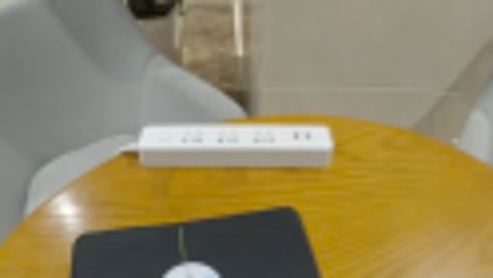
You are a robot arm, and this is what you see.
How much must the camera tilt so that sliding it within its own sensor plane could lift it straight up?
roughly 40 degrees

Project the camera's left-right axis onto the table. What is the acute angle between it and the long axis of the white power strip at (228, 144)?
roughly 0 degrees

